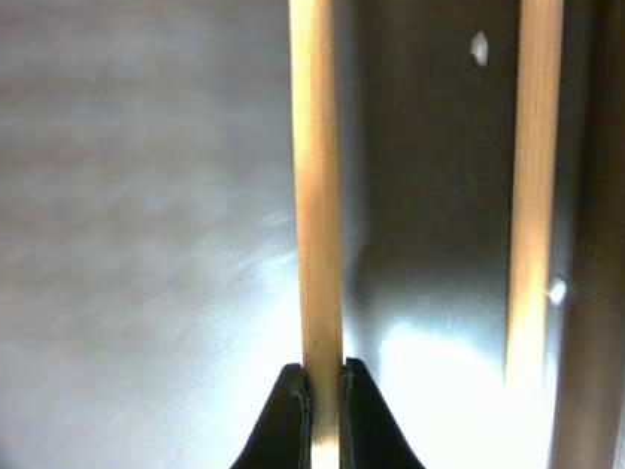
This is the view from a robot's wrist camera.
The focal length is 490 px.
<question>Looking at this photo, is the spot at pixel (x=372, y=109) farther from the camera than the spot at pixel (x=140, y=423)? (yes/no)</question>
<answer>No</answer>
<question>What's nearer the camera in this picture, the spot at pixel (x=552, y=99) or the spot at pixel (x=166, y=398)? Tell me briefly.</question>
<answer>It looks like the spot at pixel (x=552, y=99) is nearer.</answer>
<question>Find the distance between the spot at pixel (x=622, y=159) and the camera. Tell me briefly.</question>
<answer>The spot at pixel (x=622, y=159) sits about 0.100 metres away.</answer>
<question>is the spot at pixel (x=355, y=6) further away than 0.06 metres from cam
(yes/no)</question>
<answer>Yes</answer>
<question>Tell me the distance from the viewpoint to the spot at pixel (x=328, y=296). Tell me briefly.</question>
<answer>0.091 metres.</answer>
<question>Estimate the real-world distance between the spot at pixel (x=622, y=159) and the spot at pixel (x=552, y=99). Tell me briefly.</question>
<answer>Around 0.021 metres, point to point.</answer>
